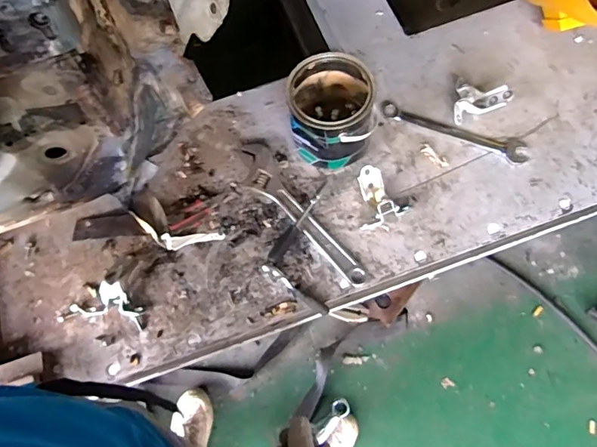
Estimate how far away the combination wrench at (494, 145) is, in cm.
94.2
